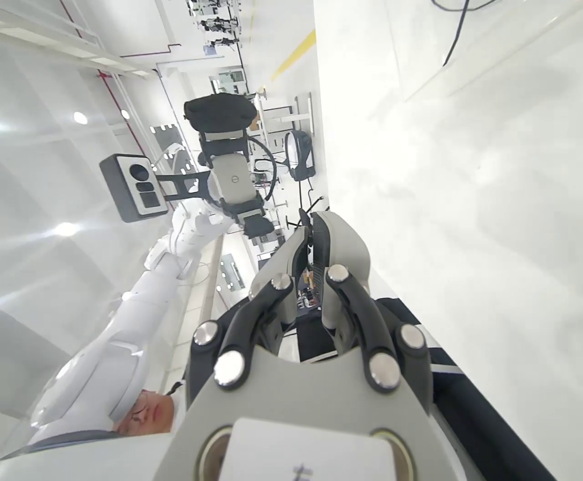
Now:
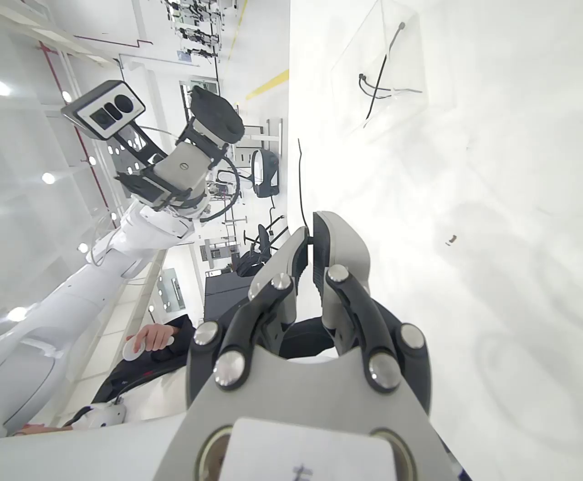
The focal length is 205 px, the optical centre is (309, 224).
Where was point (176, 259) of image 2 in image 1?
[231, 245]
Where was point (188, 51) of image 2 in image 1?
[212, 43]
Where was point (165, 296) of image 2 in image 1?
[228, 277]
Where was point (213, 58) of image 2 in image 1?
[235, 44]
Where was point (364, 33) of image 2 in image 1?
out of view
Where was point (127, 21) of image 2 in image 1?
[156, 28]
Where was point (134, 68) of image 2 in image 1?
[170, 73]
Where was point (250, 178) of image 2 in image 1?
[285, 163]
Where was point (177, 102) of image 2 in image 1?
hidden
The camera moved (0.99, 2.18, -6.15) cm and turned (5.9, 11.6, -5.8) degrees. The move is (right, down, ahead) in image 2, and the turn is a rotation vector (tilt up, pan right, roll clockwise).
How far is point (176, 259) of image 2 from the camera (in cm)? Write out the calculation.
Match in image 1: (231, 245)
Lens distortion: small
Without the rotation = (231, 245) rotated by (-5.9, -11.6, 5.8) degrees = (174, 259)
Shift in x = 174 − 176 = -2 px, too small to triangulate
Estimated depth ≈ 481.8 cm
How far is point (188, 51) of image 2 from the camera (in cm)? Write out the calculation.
Match in image 1: (212, 43)
Lens distortion: small
Without the rotation = (212, 43) rotated by (-5.9, -11.6, 5.8) degrees = (186, 50)
Shift in x = 186 − 188 = -2 px, too small to triangulate
Estimated depth ≈ 486.6 cm
